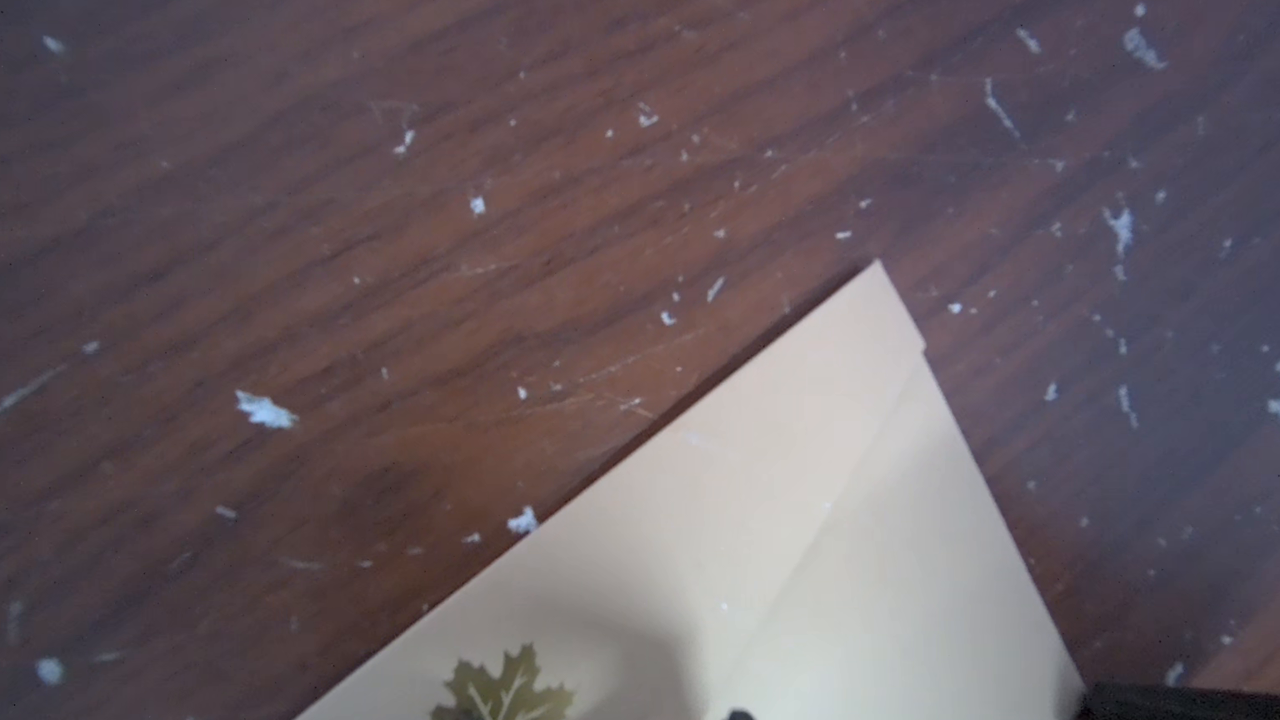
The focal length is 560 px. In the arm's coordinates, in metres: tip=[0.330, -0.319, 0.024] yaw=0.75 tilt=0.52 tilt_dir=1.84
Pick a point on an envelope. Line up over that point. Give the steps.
Envelope: pixel (786, 571)
Where the gripper would land: (587, 688)
Error right in the picture ≈ 0.038 m
Error up in the picture ≈ 0.018 m
Picture right, in the arm's axes = (cos(yaw), sin(yaw)) = (cos(0.75), sin(0.75)) = (0.732, 0.682)
Picture up, in the arm's axes = (-sin(yaw), cos(yaw)) = (-0.682, 0.732)
Move = error right · picture right + error up · picture up = 0.038 · (0.732, 0.682) + 0.018 · (-0.682, 0.732) = (0.016, 0.039) m
New position = tip + move = (0.330, -0.319) + (0.016, 0.039) = (0.346, -0.280) m
Distance to move = √(0.016² + 0.039²) = 0.042 m
Lined up to begin with (within 0.02 m)? 0.042 ≥ 0.02, so no
